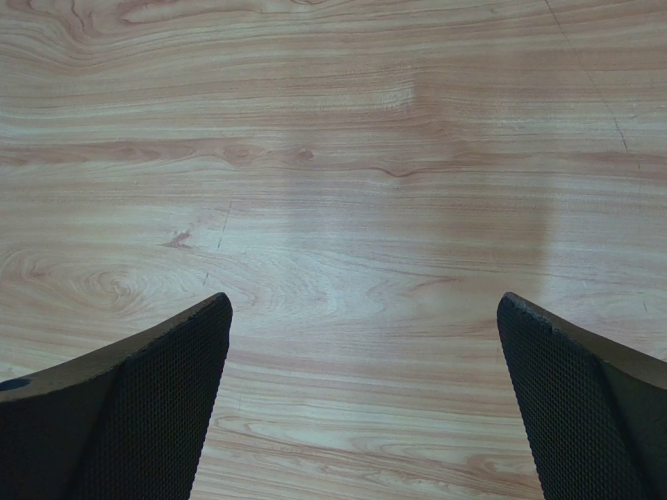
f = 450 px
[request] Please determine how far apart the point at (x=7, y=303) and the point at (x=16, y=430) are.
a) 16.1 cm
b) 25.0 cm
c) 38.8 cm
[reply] c
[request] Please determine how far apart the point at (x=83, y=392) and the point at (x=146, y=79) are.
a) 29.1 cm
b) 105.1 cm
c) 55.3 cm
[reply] a
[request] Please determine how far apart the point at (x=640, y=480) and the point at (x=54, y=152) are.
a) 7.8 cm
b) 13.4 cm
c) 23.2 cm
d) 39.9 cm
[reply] d
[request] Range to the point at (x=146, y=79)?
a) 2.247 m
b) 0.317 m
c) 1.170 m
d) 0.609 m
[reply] b
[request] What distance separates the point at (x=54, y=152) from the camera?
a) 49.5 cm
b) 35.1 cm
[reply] b
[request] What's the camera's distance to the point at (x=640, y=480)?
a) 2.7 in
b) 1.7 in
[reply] a
